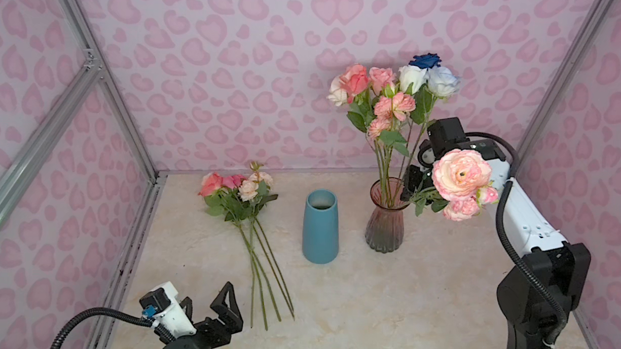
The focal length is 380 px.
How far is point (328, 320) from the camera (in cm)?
91.7
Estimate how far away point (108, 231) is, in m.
1.05
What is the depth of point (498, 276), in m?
0.99
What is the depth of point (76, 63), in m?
0.90
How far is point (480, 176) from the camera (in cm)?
53.8
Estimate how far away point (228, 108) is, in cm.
108.9
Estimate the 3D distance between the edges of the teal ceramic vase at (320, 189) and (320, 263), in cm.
23.1
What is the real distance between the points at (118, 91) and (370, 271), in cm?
83.6
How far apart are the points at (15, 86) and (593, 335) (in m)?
1.39
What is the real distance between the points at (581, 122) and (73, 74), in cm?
125.5
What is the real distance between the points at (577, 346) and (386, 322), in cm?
43.7
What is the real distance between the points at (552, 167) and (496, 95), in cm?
26.6
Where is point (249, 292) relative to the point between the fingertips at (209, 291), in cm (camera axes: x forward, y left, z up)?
24.8, -3.2, -5.9
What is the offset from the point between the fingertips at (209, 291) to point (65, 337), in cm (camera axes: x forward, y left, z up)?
-24.8, 10.1, 0.4
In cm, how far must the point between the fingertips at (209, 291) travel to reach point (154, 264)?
40.5
